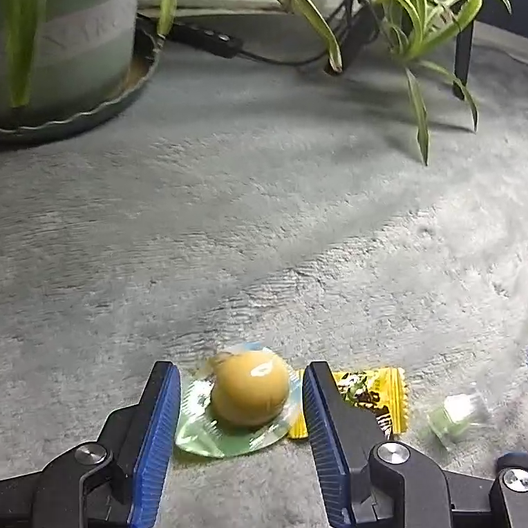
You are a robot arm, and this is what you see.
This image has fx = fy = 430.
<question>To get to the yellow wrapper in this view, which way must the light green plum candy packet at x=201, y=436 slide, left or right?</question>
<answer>Right.</answer>
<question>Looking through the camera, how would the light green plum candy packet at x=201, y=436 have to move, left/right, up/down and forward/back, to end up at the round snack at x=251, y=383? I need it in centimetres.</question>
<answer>Right: 1.8 cm; up: 2.2 cm; back: 0.3 cm.</answer>
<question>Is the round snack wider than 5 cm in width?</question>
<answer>No.</answer>
